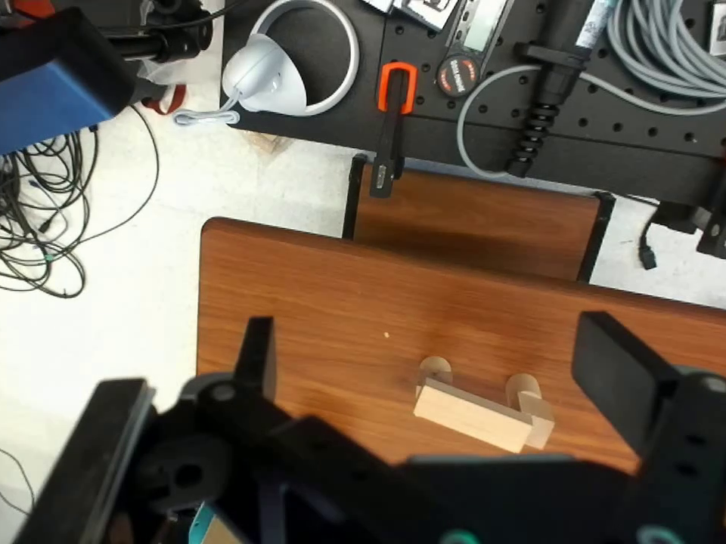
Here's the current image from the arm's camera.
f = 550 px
Prompt: What is the distance between the camera and the point at x=45, y=180 in inches?
Response: 52.8 inches

Prompt: How far into the scene is the point at x=79, y=211, counting from the camera in inches?
Response: 53.3 inches

Prompt: Say whether the point at x=358, y=225 is located less than 10 inches from the camera that shot this.
Response: no

Prompt: what depth is the point at x=460, y=238 at
[inches]
Response: 28.0 inches

